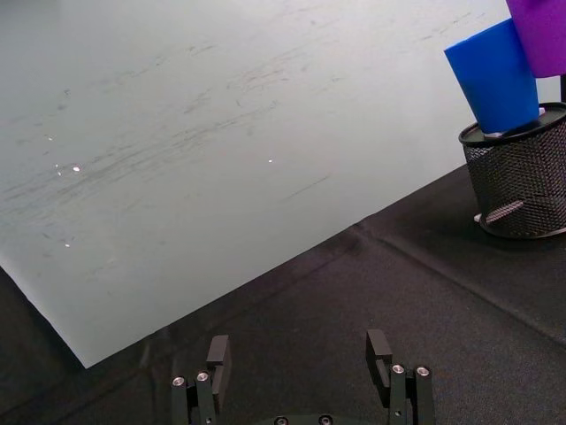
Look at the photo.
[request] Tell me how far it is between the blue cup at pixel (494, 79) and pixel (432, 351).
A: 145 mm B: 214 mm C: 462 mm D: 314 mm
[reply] B
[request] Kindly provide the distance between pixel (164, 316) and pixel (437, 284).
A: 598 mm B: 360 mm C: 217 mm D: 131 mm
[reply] A
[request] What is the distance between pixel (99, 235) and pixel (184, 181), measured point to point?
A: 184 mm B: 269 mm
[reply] A
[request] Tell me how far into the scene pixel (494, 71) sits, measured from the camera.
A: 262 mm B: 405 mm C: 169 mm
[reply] A
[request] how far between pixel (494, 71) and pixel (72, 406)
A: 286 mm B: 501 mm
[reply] B
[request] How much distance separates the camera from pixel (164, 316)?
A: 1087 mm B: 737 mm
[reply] B
